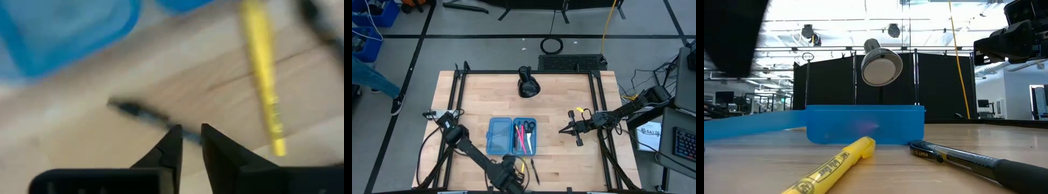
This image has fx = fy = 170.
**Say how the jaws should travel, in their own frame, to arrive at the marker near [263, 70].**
Looks like 6.5 cm right, 2.8 cm up and 4.8 cm forward.

